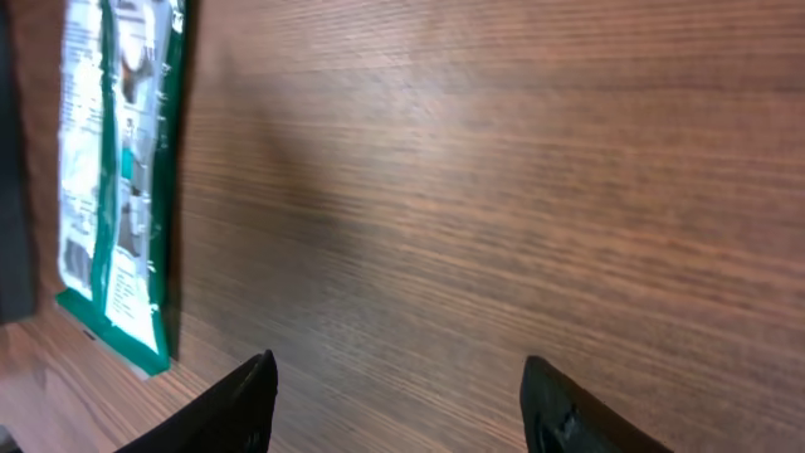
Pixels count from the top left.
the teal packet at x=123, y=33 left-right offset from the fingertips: Left 6.3 in.
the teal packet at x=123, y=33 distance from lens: 9.2 in.
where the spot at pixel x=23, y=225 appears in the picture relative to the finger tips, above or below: Above.
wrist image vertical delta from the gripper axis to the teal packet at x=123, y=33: Up 3.0 in.
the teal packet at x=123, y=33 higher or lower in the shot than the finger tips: Higher.
